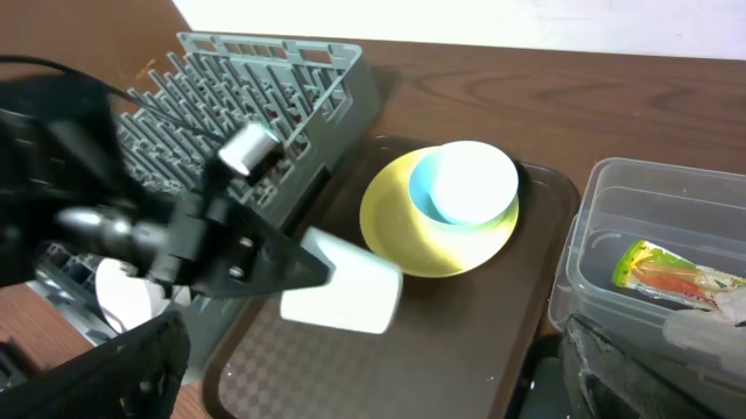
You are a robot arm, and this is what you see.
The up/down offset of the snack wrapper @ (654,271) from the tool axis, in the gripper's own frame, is 120 mm down.
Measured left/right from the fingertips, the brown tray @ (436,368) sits 63 mm right.
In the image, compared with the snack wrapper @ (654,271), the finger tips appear lower.
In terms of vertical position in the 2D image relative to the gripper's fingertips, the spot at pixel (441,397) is further down.
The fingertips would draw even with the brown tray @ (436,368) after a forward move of 194 mm.
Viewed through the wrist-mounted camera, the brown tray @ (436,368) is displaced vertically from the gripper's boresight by 220 mm down.
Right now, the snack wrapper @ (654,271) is 351 mm from the gripper tips.
